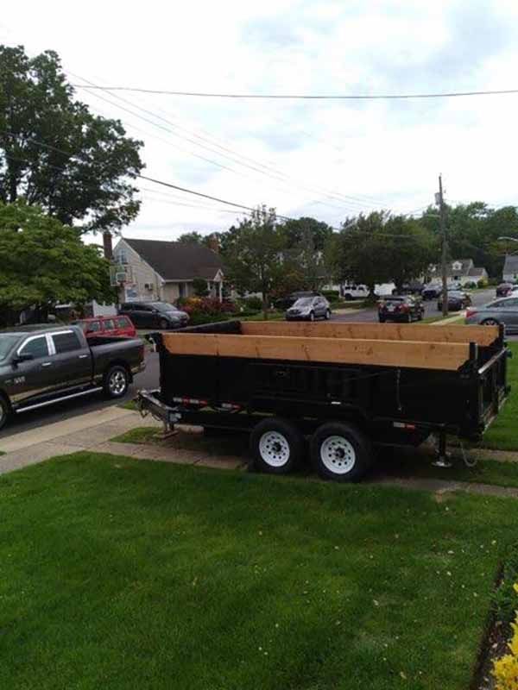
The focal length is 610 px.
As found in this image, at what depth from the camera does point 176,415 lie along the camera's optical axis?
26.5 feet

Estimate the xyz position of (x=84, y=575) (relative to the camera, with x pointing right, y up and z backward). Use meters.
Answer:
(-1.38, -1.83, -4.80)

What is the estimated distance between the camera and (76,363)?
487 inches

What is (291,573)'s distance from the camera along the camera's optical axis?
4633 mm

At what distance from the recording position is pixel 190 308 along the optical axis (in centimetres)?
3856

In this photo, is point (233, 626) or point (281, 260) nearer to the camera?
point (233, 626)

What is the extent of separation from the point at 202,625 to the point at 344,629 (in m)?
0.92

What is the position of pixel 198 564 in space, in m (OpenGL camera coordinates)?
(-0.49, -1.76, -4.86)

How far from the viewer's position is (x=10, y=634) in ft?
13.1

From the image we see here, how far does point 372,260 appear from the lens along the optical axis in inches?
2055

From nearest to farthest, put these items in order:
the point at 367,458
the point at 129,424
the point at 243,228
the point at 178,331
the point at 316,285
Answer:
the point at 367,458
the point at 178,331
the point at 129,424
the point at 243,228
the point at 316,285

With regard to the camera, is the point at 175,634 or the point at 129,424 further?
the point at 129,424

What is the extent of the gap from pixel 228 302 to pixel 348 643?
39.9 m

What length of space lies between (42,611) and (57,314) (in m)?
33.8

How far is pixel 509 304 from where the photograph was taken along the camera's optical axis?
25.3m

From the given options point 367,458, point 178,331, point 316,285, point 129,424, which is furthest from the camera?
point 316,285

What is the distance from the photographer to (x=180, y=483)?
22.7 feet

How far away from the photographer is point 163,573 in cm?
475

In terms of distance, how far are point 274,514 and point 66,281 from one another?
1907 centimetres

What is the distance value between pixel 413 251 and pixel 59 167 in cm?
2958

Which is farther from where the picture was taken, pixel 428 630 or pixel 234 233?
pixel 234 233

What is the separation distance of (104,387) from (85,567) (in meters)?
8.57

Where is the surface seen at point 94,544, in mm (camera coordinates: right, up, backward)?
(-1448, -1760, -5344)
